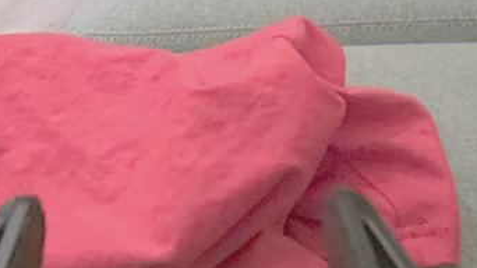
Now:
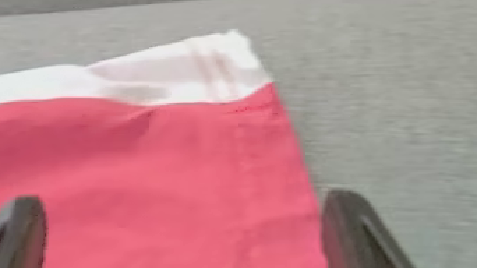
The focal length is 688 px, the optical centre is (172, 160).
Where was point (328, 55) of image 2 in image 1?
[364, 51]
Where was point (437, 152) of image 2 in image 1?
[428, 71]
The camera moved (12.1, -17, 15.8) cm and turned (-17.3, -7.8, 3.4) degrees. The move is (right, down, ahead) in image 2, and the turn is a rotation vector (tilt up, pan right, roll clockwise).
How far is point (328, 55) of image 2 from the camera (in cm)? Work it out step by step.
In image 1: (364, 51)
Lens distortion: small
With the camera's turn undone = (364, 51) rotated by (17.3, 7.8, -3.4) degrees = (483, -210)
Disparity in y = -210 − 55 = -265 px
Pixels from centre = -210 − 160 = -370 px
Depth = (focal length × move down − pixels from centre × move ahead) ÷ disparity = (688 × (-17) − (-370) × 15.8) ÷ (-265) = (-11696 − (-5846)) ÷ (-265) = -5850 ÷ (-265) = 22.1 cm
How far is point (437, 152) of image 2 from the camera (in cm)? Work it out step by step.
In image 1: (428, 71)
Lens distortion: small
With the camera's turn undone = (428, 71) rotated by (17.3, 7.8, -3.4) degrees = (560, -192)
Disparity in y = -192 − 152 = -344 px
Pixels from centre = -192 − 160 = -352 px
Depth = (focal length × move down − pixels from centre × move ahead) ÷ disparity = (688 × (-17) − (-352) × 15.8) ÷ (-344) = (-11696 − (-5561.6)) ÷ (-344) = -6134.4 ÷ (-344) = 17.8 cm
